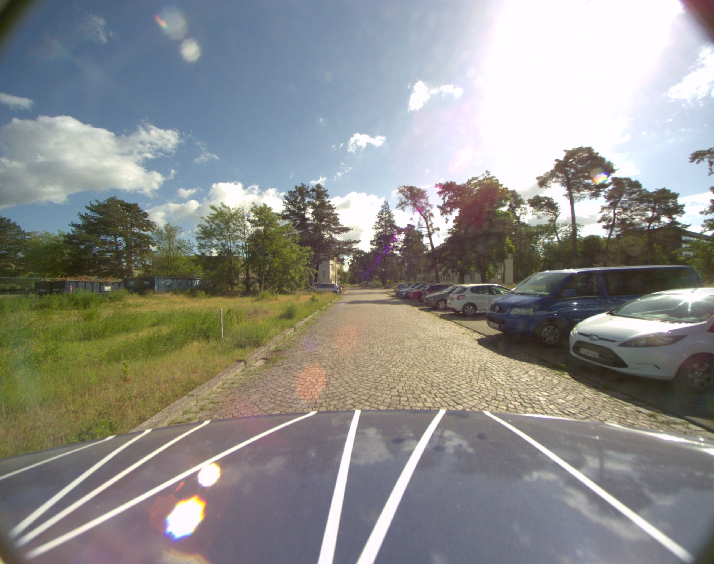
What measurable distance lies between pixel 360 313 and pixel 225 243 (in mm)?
18523

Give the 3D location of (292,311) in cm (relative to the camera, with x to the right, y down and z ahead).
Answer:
(-257, 104, 981)

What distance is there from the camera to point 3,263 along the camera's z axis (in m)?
56.9

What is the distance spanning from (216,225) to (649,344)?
104ft

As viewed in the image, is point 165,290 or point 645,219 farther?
point 645,219

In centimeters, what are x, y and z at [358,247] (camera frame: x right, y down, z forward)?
(-5, -694, 4736)

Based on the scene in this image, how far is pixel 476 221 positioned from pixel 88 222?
65.2 m

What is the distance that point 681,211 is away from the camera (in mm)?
39620

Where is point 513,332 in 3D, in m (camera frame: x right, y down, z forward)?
(3.83, 1.18, 6.22)

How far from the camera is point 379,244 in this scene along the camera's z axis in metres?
70.5

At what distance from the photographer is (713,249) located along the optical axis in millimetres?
63135

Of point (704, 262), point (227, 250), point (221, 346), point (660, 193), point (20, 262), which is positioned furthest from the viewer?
point (704, 262)

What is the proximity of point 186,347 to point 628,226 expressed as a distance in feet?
226

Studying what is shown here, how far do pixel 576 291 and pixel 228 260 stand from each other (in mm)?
26984

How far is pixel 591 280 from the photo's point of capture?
6.13 m

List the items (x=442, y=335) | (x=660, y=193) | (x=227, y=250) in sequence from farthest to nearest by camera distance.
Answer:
(x=660, y=193) → (x=227, y=250) → (x=442, y=335)

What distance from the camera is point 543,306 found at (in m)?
6.07

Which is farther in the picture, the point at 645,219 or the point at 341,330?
the point at 645,219

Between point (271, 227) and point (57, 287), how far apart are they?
706 inches

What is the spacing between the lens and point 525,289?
7559 millimetres

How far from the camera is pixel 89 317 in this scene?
9980 mm

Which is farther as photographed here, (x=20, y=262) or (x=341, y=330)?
(x=20, y=262)

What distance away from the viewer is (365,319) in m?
11.0
